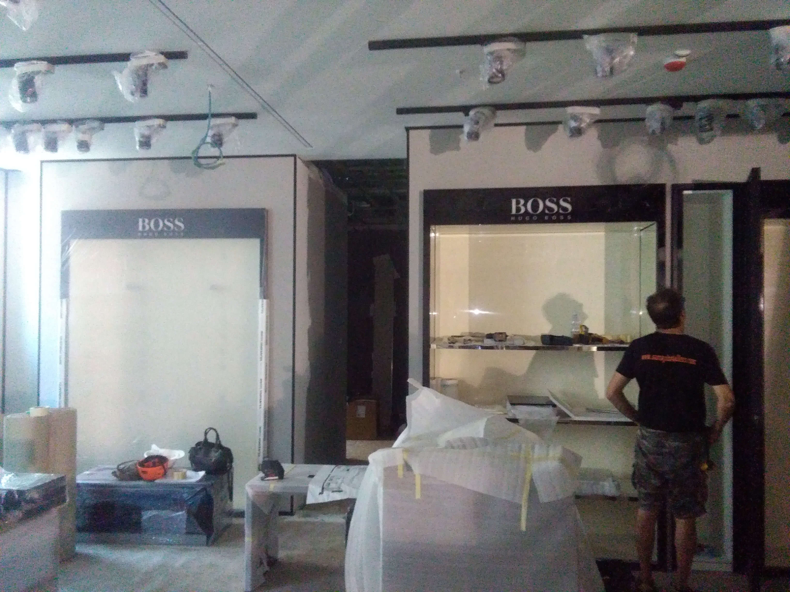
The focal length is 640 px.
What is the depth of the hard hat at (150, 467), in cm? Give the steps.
Endpoints: (137, 467), (168, 467)
Real size ≈ 22.3 cm
Size in pixels = 168 - 137 = 31 px
Distance from the camera = focal length * real size / size in pixels = 640 * 22.3 / 31 = 460.4 cm
